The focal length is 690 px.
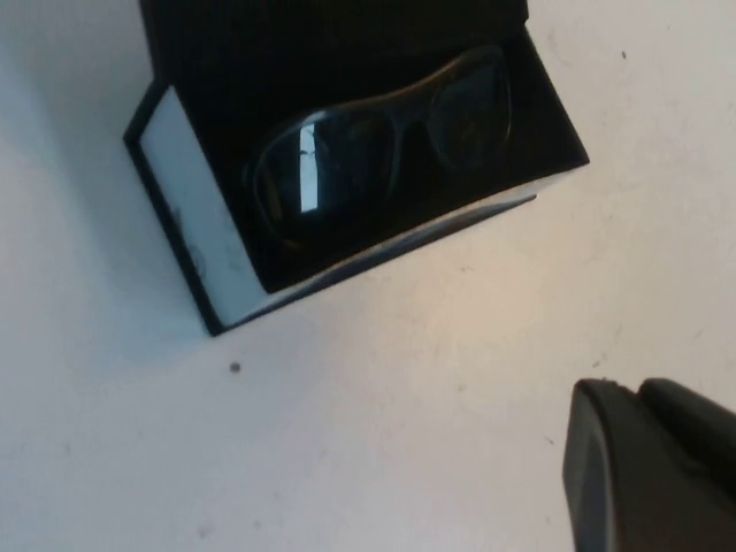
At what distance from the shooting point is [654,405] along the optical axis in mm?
99

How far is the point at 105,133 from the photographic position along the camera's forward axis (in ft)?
0.69

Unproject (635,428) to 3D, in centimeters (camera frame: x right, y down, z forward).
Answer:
(3.5, 1.8, 9.0)

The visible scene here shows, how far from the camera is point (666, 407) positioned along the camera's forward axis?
3.85 inches

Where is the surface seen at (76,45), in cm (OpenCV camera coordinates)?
(-8.7, -7.3, 21.2)

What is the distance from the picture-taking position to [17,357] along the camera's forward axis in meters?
0.18

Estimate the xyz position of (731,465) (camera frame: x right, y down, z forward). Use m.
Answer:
(0.042, 0.021, 0.080)

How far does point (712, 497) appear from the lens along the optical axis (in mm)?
73

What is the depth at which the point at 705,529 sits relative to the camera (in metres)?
0.06

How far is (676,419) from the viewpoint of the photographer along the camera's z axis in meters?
0.09

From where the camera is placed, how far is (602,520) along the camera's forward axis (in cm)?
6.7

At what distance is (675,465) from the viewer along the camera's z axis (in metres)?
0.08
